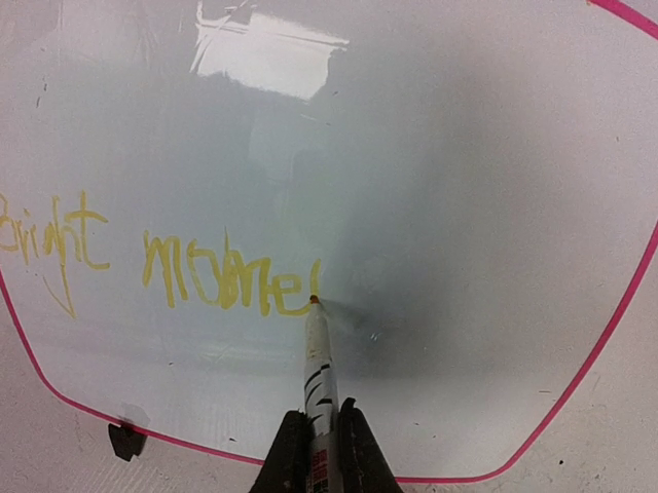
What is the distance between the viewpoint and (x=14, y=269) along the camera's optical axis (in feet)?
0.517

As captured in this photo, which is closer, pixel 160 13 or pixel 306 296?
pixel 160 13

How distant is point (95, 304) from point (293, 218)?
0.121m

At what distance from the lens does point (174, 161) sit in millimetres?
123

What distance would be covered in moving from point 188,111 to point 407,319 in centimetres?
12.0

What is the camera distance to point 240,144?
0.119 m

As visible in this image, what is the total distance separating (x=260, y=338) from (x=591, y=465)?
1.062ft

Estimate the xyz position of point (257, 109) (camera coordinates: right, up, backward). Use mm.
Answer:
(-22, 47, -112)

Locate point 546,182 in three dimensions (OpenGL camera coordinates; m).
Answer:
(0.085, 0.025, -0.114)

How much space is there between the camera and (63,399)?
21.1 centimetres

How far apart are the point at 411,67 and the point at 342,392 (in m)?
0.150

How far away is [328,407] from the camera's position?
3.52 inches

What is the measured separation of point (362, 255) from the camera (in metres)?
0.135

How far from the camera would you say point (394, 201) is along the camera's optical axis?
0.406ft

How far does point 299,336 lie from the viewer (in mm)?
155

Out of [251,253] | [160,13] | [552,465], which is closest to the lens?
[160,13]

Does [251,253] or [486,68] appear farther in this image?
[251,253]

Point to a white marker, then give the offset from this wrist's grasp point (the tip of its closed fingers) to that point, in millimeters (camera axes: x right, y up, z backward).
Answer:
[320,366], offset (-3, 14, -13)
